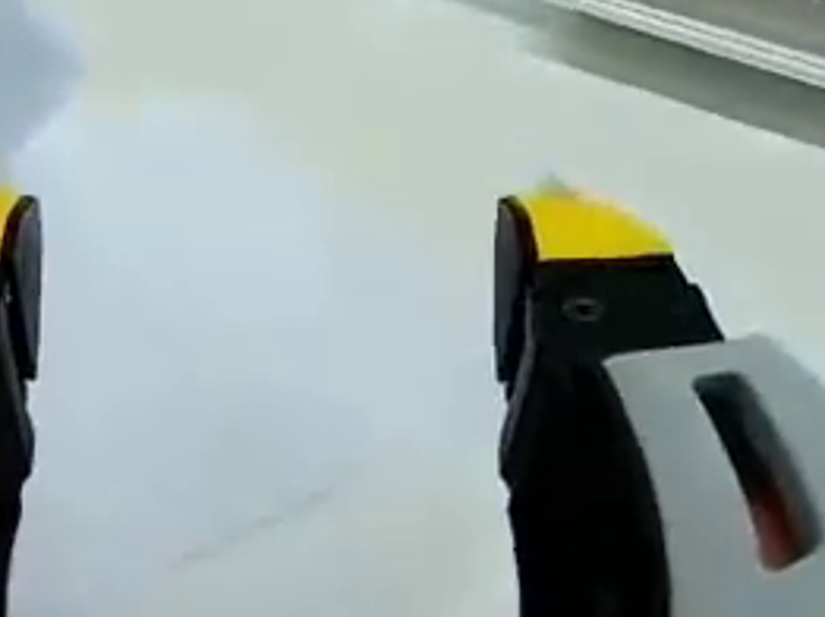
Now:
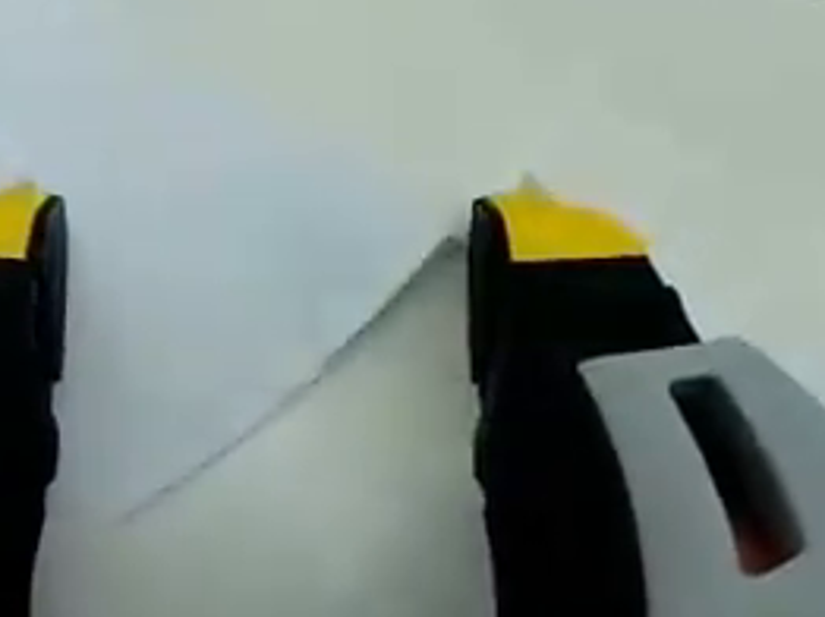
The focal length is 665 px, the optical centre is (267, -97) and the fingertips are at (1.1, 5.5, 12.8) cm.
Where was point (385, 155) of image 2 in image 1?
[472, 280]
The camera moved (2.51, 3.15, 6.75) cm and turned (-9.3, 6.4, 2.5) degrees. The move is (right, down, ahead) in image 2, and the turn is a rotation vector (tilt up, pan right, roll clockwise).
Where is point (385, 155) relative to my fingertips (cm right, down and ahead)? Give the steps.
Match in image 1: (472, 280)
Lens distortion: too large to triangulate
Depth by eye ≈ 14.1 cm
Right of the camera ≈ 2.7 cm
Down from the camera ≈ 5.7 cm
Offset = (right, down, depth) - fingertips = (2.7, 5.7, 14.1) - (1.1, 5.5, 12.8) = (1.6, 0.2, 1.3) cm
If I closed now, would that point be between the fingertips? maybe
